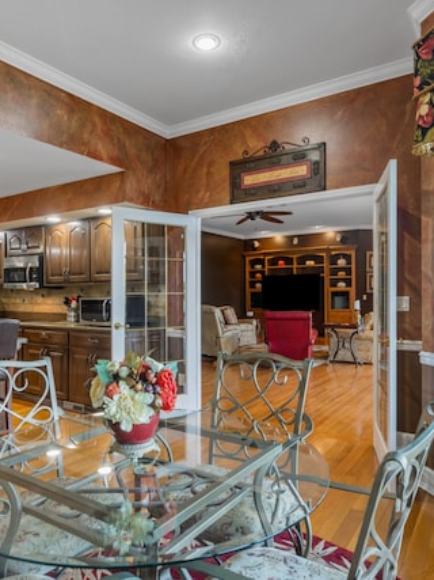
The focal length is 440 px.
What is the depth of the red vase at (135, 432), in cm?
160.8
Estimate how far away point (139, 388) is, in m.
1.585
